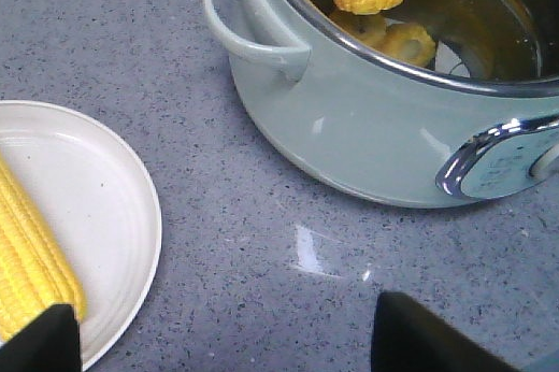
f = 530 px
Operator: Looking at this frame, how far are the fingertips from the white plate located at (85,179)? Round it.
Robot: about 10 in
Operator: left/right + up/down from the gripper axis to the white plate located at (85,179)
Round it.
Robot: 4 in to the left, then 2 in down
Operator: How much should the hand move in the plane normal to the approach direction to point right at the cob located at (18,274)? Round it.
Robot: 4 in to the left, then 3 in down
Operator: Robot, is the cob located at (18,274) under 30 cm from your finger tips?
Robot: yes
